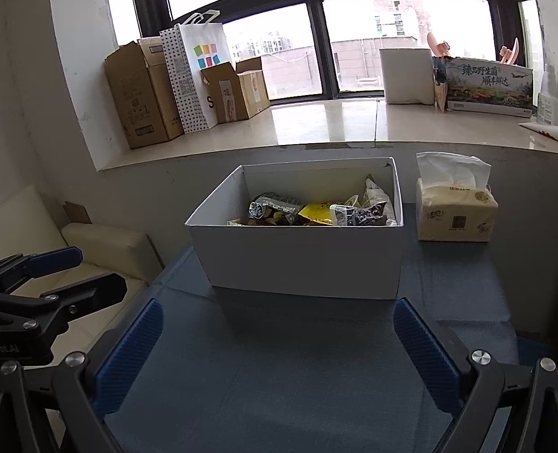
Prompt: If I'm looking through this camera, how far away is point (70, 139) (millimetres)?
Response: About 791mm.

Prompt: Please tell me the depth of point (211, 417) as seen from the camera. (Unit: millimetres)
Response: About 250mm.

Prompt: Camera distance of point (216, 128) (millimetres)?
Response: About 886mm.

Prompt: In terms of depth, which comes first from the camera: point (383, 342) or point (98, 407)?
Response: Point (98, 407).

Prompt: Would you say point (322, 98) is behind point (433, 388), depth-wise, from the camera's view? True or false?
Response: True.

